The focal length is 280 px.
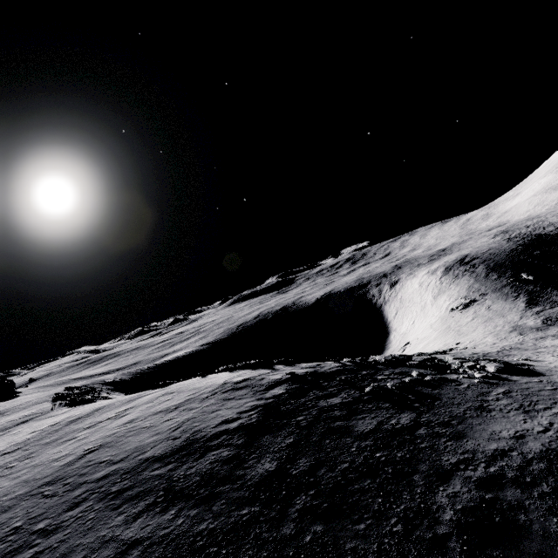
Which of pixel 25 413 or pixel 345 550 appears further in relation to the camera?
pixel 25 413

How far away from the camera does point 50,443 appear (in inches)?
749

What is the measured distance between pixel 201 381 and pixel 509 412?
19925 millimetres

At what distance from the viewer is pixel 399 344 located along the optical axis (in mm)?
64438

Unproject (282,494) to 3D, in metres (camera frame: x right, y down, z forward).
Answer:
(0.13, 7.10, 9.18)

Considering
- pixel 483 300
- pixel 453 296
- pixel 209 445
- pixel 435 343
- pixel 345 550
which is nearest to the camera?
pixel 345 550

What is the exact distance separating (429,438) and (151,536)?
10.2 metres

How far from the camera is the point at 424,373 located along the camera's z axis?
18391mm

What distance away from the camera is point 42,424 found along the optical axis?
87.2ft

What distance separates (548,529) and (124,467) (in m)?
14.9

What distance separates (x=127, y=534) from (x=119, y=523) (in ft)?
2.47

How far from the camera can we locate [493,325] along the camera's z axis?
42188 mm

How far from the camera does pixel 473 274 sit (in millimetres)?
61375

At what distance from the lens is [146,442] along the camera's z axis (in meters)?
14.2

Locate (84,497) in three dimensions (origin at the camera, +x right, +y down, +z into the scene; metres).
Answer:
(-7.80, 8.74, 11.16)

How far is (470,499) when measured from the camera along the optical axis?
7977mm

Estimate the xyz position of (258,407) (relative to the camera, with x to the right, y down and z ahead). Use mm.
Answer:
(-1129, 7087, 15375)

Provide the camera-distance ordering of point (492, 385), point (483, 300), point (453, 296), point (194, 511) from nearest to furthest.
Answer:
point (194, 511) → point (492, 385) → point (483, 300) → point (453, 296)

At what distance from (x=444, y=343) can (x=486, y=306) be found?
42.2ft

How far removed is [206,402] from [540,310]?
48899mm

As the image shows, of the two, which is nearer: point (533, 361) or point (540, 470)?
point (540, 470)

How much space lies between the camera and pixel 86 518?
992cm
